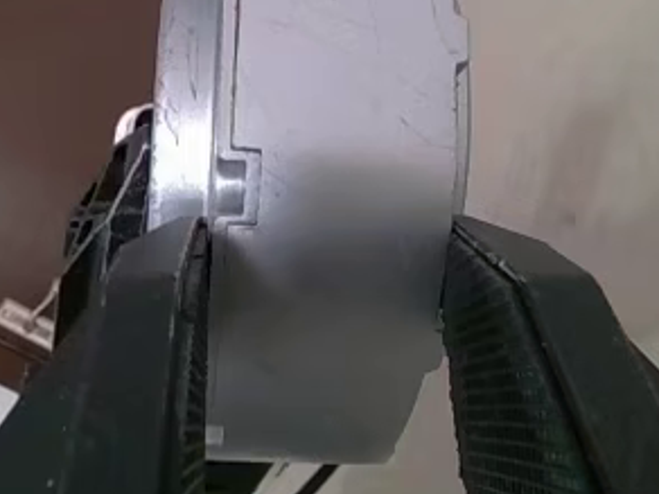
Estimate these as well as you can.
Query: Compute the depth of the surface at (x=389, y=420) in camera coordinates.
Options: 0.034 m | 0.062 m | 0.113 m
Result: 0.113 m
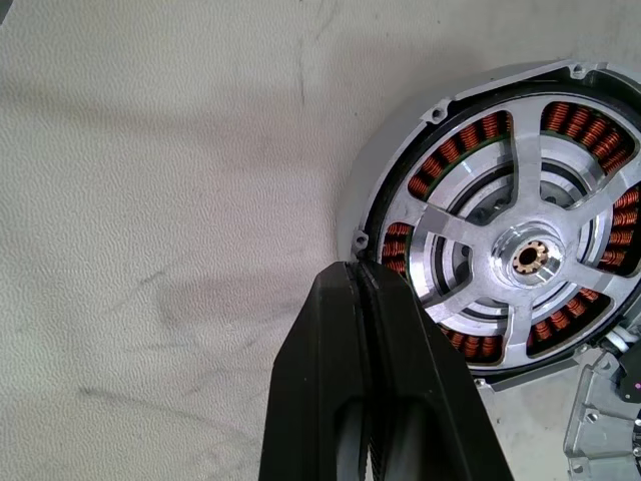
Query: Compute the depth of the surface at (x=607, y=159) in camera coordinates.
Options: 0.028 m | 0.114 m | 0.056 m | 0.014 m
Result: 0.114 m
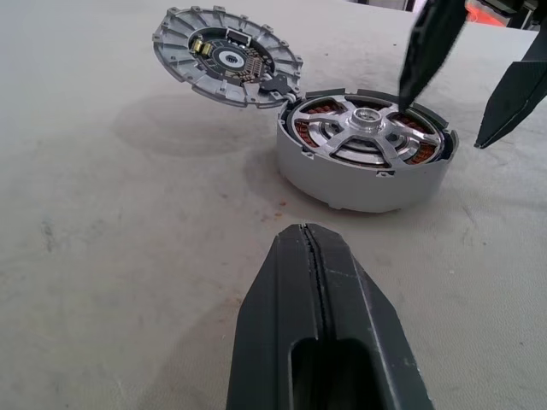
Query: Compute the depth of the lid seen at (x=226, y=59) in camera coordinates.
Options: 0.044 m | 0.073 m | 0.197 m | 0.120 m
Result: 0.197 m
